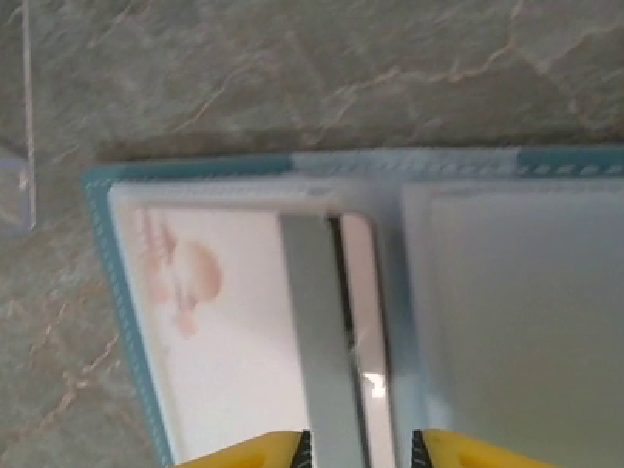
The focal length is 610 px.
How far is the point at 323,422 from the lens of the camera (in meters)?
0.11

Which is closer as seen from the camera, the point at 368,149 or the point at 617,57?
the point at 617,57

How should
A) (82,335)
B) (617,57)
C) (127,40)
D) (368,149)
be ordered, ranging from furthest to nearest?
1. (82,335)
2. (127,40)
3. (368,149)
4. (617,57)

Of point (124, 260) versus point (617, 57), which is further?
point (124, 260)

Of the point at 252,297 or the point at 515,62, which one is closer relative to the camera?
the point at 515,62

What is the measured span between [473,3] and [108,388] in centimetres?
14.5

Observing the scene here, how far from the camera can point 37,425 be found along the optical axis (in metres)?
0.21

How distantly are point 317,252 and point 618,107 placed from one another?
51 millimetres

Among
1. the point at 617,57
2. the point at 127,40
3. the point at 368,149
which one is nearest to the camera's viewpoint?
the point at 617,57

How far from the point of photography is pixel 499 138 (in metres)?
0.09

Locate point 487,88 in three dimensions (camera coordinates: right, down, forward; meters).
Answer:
(0.026, -0.022, 0.087)

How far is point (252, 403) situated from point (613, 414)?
0.225ft

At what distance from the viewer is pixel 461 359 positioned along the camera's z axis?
9.2 centimetres

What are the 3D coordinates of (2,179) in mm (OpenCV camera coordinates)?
(-85, -15, 173)

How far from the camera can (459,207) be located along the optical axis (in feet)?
0.28

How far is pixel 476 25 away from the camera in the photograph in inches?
3.37

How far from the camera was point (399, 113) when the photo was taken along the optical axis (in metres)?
0.10

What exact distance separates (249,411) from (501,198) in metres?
0.07

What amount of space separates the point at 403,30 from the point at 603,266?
46 millimetres

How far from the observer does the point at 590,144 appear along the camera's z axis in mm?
81

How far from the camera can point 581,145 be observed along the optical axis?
8.2 cm

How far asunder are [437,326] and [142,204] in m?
0.07

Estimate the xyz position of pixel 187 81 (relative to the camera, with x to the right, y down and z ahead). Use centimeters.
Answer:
(-2.4, -3.0, 12.1)
